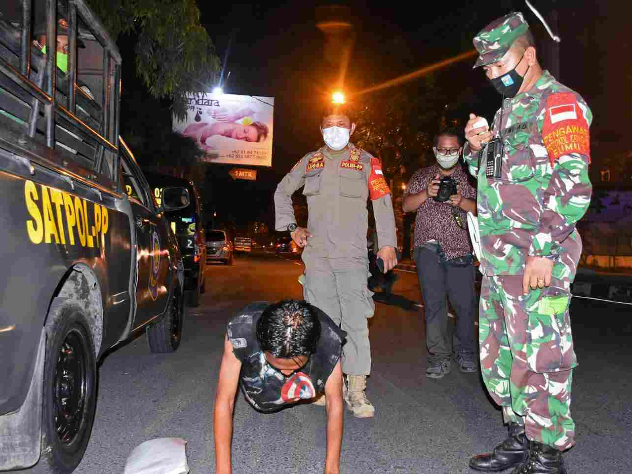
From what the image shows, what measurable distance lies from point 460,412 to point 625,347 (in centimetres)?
352

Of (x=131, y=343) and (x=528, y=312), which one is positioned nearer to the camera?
(x=528, y=312)

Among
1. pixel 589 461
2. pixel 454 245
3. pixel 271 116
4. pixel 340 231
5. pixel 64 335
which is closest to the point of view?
pixel 64 335

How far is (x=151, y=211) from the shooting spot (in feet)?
17.8

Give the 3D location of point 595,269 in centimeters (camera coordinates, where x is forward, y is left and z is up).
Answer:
(2210, -937, -109)

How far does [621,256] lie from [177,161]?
1870cm

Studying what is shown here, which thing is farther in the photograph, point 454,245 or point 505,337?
point 454,245

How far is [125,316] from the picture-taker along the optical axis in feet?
13.5

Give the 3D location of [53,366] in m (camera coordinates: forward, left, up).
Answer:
(2.70, 1.09, -0.54)

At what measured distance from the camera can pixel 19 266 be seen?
228 cm

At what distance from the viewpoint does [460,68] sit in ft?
56.7

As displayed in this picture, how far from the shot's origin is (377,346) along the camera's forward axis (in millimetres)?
6896

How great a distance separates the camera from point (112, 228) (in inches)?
147

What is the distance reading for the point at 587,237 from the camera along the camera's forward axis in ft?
88.5

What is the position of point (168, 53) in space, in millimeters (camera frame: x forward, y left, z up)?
(8981, 2035, 2524)

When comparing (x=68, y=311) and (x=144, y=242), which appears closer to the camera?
(x=68, y=311)

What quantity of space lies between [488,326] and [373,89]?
19245 millimetres

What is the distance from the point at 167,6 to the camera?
8.33 m

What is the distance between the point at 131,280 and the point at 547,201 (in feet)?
8.54

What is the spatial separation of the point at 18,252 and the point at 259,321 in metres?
0.95

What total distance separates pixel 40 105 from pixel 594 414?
3.82 meters

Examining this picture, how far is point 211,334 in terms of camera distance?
24.7 feet

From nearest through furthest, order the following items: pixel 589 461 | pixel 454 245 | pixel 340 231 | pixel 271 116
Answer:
pixel 589 461
pixel 340 231
pixel 454 245
pixel 271 116
